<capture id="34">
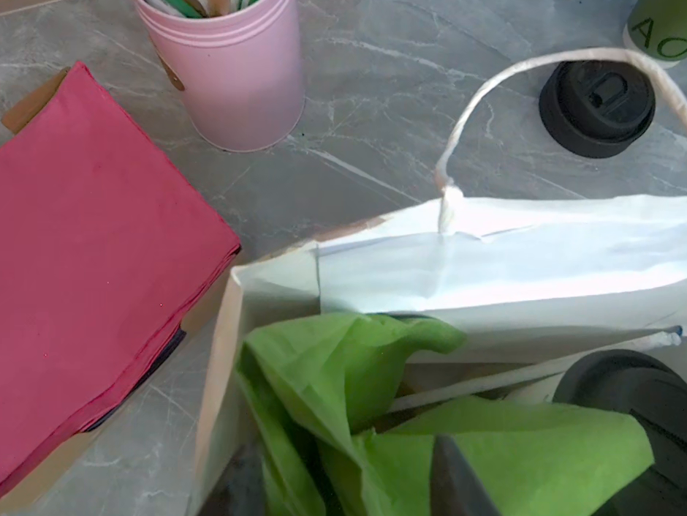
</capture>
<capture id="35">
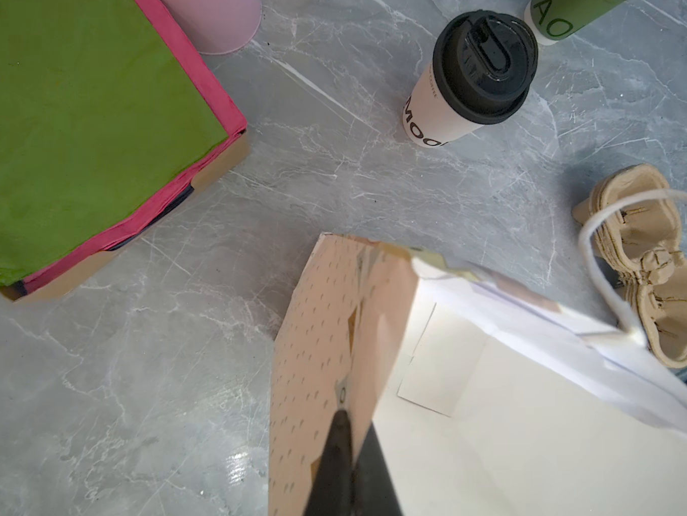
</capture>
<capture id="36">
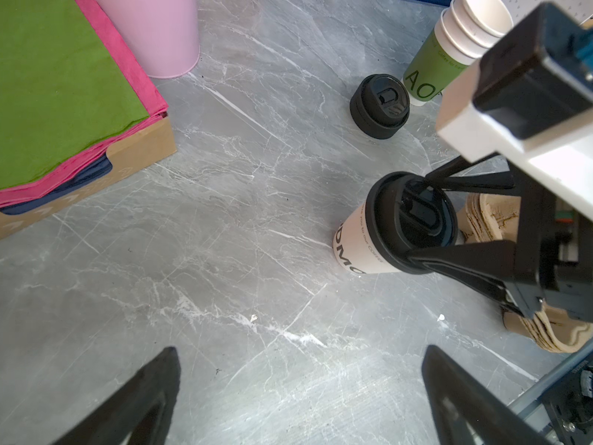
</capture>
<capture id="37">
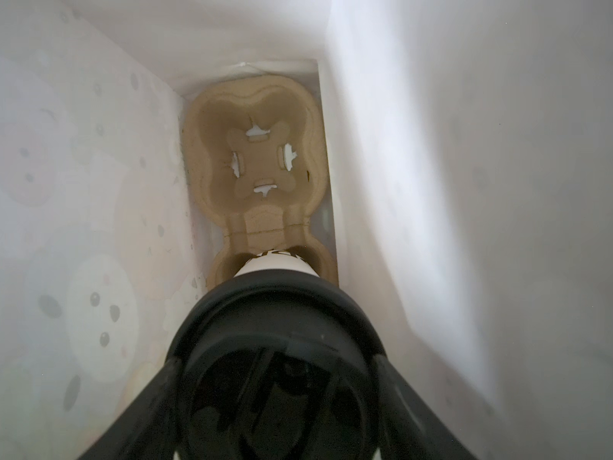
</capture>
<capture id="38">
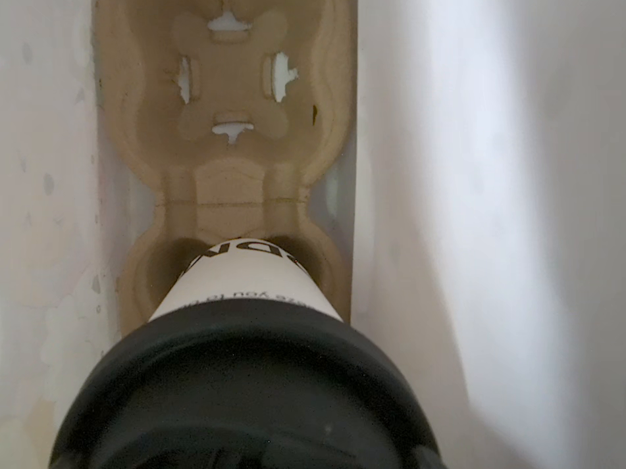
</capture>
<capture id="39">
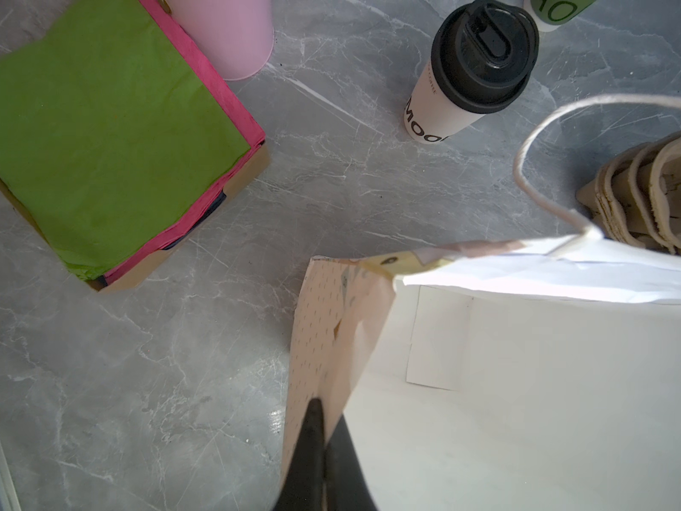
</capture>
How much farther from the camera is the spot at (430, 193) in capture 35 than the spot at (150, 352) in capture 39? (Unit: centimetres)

7.4 cm

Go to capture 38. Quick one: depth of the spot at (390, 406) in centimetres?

9.2 cm

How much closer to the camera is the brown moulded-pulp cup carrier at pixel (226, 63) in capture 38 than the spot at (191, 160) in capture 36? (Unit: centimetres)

10.8 cm

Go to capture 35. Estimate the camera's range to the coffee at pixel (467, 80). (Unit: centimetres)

25.5 cm

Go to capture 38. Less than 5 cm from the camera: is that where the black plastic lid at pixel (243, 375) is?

No

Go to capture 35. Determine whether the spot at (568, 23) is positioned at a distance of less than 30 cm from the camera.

No

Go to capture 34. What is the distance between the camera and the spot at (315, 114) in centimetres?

43.3 cm

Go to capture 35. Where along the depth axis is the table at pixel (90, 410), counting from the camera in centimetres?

30.8 cm

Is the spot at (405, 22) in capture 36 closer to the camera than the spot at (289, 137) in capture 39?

No

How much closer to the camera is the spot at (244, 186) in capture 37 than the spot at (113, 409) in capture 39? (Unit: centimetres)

8.1 cm

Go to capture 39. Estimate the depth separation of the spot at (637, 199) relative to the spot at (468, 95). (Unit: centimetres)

6.4 cm

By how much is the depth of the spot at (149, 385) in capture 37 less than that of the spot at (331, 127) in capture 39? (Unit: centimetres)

27.4 cm

